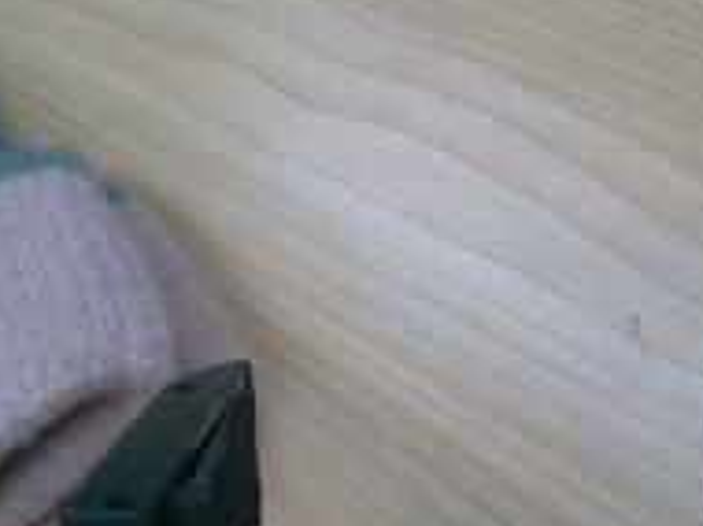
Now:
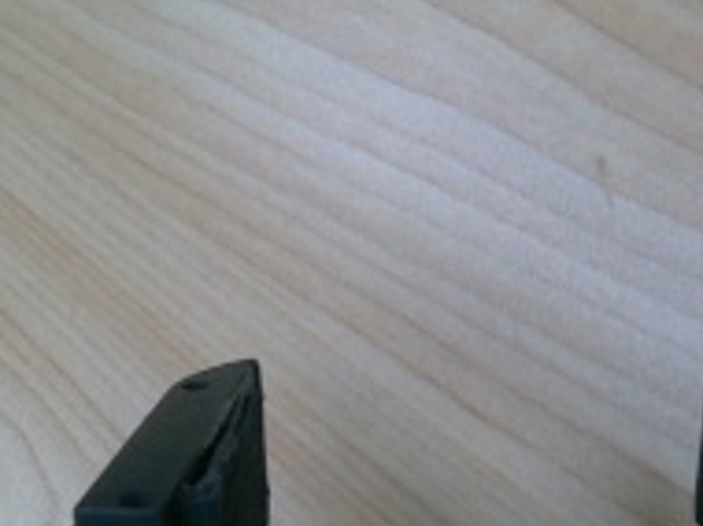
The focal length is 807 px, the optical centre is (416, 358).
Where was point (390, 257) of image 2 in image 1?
[451, 399]
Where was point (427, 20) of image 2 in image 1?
[482, 187]
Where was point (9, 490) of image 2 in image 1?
out of view
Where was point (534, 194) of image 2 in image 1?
[577, 346]
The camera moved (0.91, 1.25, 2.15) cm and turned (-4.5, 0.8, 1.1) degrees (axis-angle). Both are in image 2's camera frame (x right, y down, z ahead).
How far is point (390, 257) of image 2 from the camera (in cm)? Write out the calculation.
Match in image 1: (451, 399)
Lens distortion: small
Without the rotation = (451, 399) rotated by (4.5, -0.8, -1.1) degrees = (440, 335)
Disparity in y = 335 - 257 = 78 px
Pixels from centre = 335 - 358 = -23 px
Depth = (focal length * move down - pixels from centre * move ahead) / disparity = (807 * 1.25 - (-23) * 2.15) / 78 = (1008.75 - (-49.45)) / 78 = 1058.2 / 78 = 13.6 cm
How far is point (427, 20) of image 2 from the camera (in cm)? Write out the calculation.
Match in image 1: (482, 187)
Lens distortion: small
Without the rotation = (482, 187) rotated by (4.5, -0.8, -1.1) degrees = (468, 119)
Disparity in y = 119 - 20 = 99 px
Pixels from centre = 119 - 358 = -239 px
Depth = (focal length * move down - pixels from centre * move ahead) / disparity = (807 * 1.25 - (-239) * 2.15) / 99 = (1008.75 - (-513.85)) / 99 = 1522.6 / 99 = 15.4 cm
